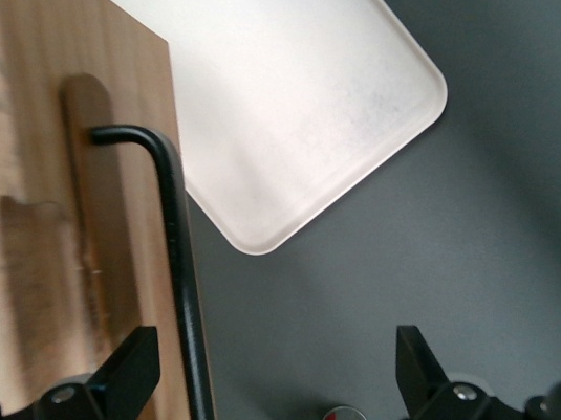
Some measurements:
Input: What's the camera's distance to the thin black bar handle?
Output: 16.3 cm.
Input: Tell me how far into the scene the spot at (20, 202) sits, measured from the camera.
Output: 13.4 cm.
